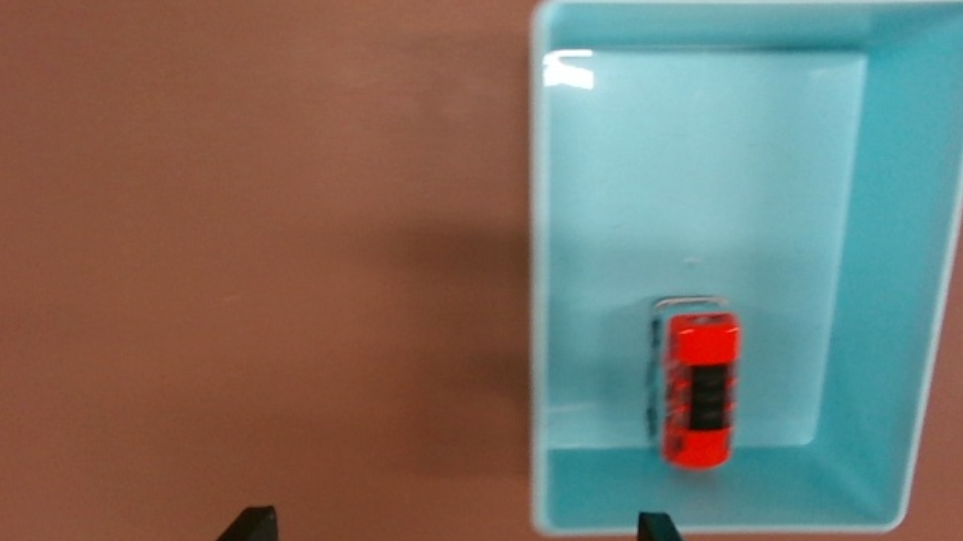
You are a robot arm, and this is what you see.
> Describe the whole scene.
A light blue rectangular tray rests on a plain brown surface, on the right side of the view. Inside it is a red toy vehicle with a black panel on its roof. Two dark gripper tips show at the bottom edge, and the left side of the surface is empty.
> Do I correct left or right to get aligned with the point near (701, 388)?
right
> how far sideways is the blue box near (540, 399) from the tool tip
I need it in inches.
right by 1.4 inches
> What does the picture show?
A red toy vehicle with a black panel on top sits in a light blue tray on a brown surface.
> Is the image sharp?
No, it's somewhat blurry.
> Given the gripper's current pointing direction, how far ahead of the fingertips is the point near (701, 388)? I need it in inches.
~10.1 inches
